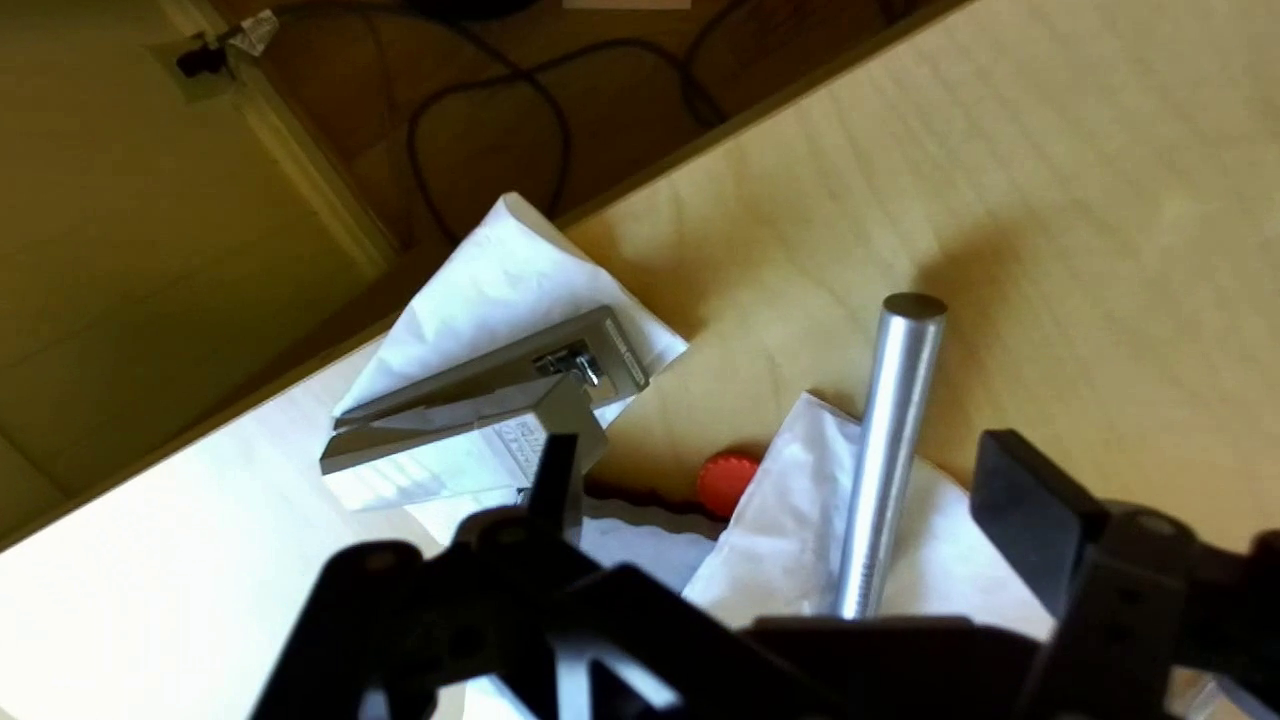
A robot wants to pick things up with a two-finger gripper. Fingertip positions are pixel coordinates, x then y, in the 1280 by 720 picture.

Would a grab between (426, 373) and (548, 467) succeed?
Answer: Yes

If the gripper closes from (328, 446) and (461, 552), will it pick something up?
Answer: No

